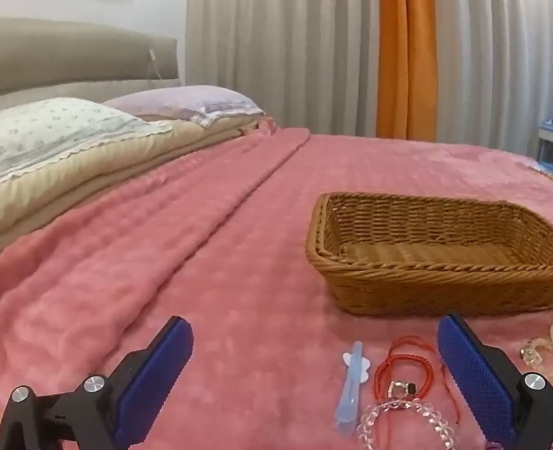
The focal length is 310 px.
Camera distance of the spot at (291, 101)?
196.1 centimeters
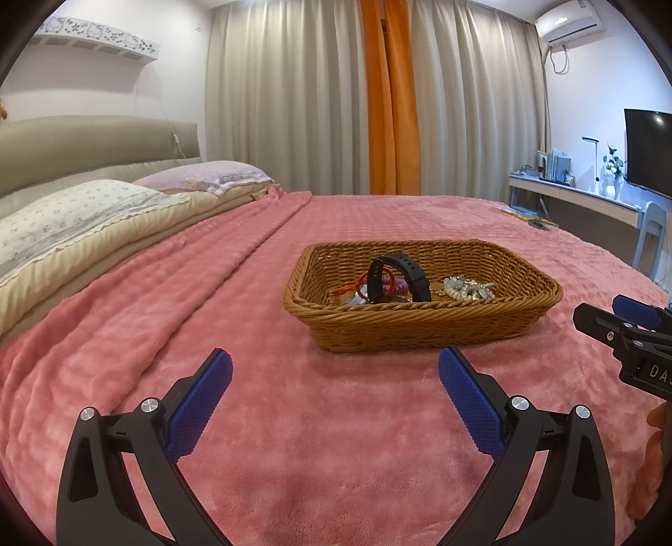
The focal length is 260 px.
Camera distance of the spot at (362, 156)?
183.0 centimeters
